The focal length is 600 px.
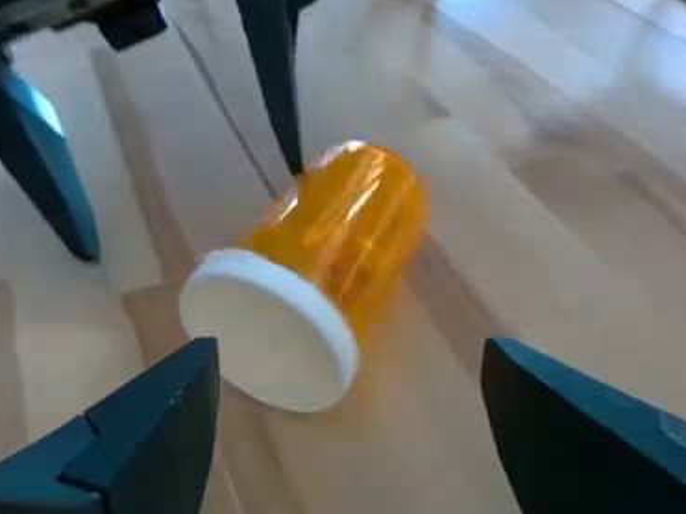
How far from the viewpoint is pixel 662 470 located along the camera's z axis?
0.214 ft

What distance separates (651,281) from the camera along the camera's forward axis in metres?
0.20

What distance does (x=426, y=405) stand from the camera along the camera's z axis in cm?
15.8

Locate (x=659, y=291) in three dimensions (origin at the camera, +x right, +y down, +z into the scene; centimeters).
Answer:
(9.8, 1.1, 19.2)

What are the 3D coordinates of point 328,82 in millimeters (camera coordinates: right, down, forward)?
(-7, -76, 267)

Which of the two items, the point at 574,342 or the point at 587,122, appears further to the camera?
the point at 587,122

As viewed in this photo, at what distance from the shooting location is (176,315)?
173 mm

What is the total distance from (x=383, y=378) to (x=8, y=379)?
100mm

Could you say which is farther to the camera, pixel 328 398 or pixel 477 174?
pixel 477 174

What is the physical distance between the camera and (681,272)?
199 millimetres

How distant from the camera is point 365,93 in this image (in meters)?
0.26

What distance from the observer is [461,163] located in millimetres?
232

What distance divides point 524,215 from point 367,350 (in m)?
0.08

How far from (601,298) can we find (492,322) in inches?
1.46

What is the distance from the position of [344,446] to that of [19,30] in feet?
0.53

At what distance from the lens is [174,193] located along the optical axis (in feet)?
0.69

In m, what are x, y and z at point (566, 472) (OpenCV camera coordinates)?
(0.030, 0.029, 0.082)

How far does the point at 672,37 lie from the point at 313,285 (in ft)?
0.91

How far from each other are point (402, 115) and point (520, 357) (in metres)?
0.17

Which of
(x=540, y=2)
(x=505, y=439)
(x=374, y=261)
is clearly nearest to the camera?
(x=505, y=439)

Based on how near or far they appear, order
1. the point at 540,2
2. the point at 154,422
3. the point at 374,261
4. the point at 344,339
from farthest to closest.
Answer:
the point at 540,2 > the point at 374,261 > the point at 344,339 > the point at 154,422

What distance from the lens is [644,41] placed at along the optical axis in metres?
0.31
